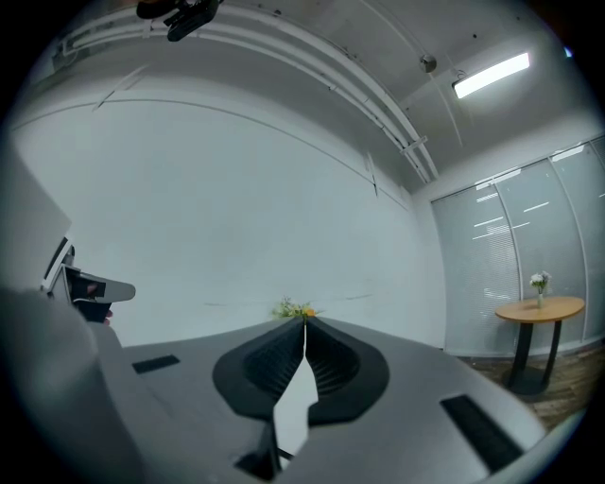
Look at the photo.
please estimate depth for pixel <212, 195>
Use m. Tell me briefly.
Pixel <212, 195> is at a depth of 0.564 m.

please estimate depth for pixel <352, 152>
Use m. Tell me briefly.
Pixel <352, 152> is at a depth of 1.346 m.

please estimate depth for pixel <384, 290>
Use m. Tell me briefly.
Pixel <384, 290> is at a depth of 1.061 m.

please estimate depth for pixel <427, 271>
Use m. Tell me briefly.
Pixel <427, 271> is at a depth of 1.729 m.

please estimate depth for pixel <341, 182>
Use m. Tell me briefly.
Pixel <341, 182> is at a depth of 1.075 m.

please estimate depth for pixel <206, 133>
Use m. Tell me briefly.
Pixel <206, 133> is at a depth of 0.591 m.

